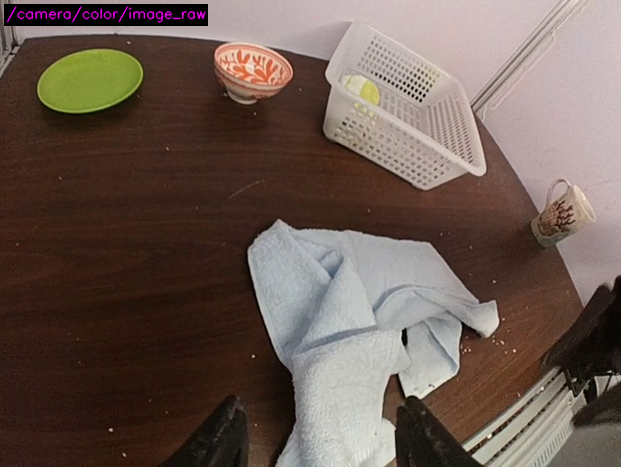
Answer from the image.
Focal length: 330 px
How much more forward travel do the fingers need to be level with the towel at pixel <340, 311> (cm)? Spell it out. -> seventeen centimetres
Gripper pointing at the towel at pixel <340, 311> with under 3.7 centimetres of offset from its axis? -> no
